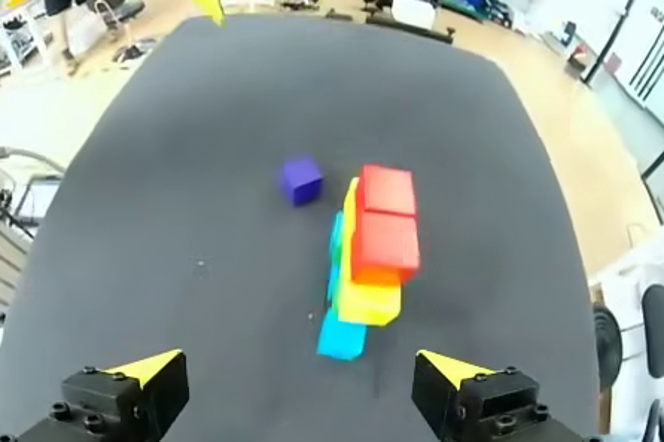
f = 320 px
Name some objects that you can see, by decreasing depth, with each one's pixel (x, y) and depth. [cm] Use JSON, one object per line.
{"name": "purple cube", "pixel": [301, 177], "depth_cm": 27.9}
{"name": "light blue block", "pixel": [335, 241], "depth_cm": 26.2}
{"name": "light blue block", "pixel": [338, 340], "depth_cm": 21.5}
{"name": "yellow block", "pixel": [366, 304], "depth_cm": 16.9}
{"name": "red cube", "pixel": [380, 189], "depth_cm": 16.6}
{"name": "red cube", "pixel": [384, 247], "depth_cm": 15.1}

